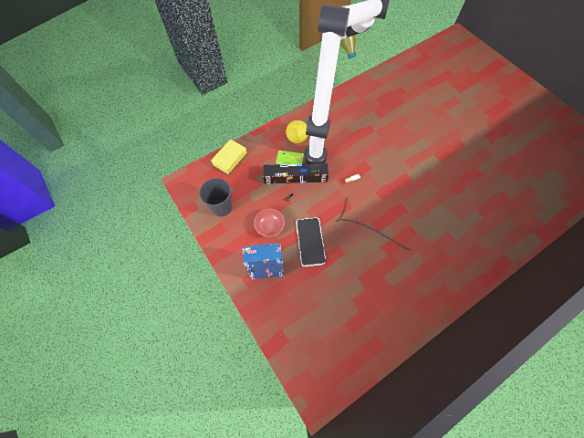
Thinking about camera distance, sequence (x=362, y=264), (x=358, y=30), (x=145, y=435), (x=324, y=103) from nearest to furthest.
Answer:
(x=324, y=103) → (x=362, y=264) → (x=358, y=30) → (x=145, y=435)

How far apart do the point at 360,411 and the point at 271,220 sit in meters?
0.551

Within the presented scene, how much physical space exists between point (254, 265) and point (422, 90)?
0.920m

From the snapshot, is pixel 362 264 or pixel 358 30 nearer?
pixel 362 264

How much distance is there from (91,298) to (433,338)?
1.791m

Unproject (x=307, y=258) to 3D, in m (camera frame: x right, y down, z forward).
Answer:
(0.043, 0.114, 0.950)

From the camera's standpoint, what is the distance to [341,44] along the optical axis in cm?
119.7

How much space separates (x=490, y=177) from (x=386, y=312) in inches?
22.52

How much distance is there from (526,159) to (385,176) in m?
0.479

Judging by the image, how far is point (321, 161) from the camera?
1.063 m

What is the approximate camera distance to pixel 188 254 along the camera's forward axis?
194.6cm

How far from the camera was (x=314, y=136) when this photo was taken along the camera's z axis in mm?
960

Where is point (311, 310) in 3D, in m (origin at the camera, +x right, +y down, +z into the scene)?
(0.053, 0.249, 0.897)

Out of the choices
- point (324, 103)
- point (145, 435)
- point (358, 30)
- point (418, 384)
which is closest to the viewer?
point (418, 384)

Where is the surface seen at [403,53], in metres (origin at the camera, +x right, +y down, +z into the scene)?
(0.441, -0.654, 1.304)

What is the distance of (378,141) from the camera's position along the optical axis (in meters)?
1.128

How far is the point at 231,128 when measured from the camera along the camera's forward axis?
2330 mm

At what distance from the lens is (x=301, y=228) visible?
3.244ft

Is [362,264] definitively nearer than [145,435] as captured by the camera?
Yes

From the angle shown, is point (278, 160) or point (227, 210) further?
point (278, 160)

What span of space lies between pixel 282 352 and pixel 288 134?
0.665 meters

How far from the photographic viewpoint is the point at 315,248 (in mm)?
962

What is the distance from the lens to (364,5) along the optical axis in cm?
85.5
